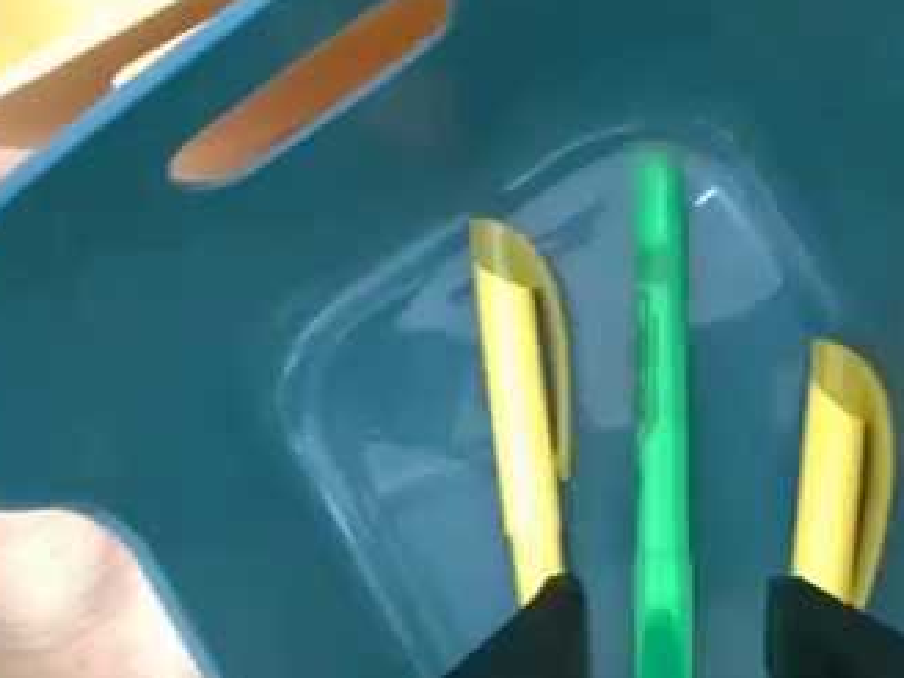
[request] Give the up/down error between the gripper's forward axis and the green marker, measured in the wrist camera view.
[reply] up: 40 mm
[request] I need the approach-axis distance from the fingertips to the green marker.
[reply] approx. 90 mm
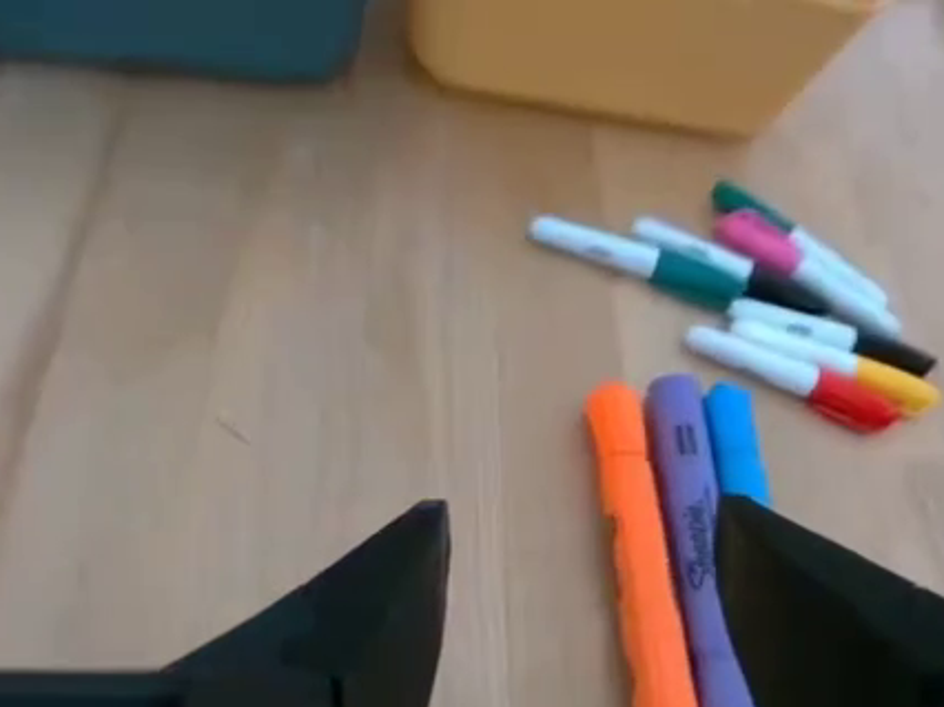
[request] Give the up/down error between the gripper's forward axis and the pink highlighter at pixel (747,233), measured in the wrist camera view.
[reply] up: 17 mm
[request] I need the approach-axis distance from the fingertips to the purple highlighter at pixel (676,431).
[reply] approx. 120 mm
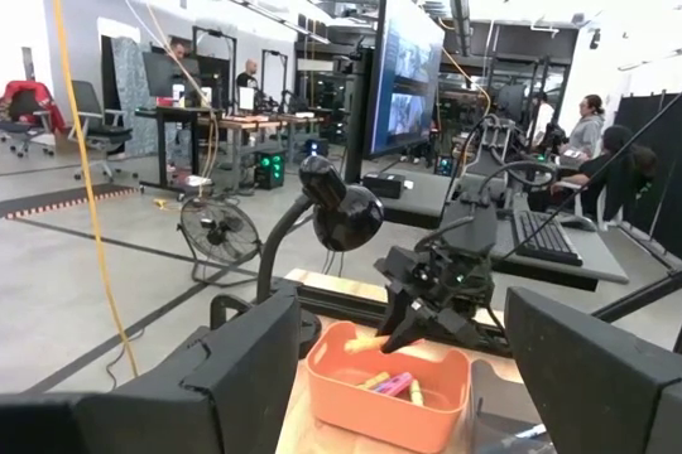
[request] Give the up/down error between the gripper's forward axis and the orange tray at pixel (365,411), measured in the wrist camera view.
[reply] down: 318 mm
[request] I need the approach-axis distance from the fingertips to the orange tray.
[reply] approx. 292 mm
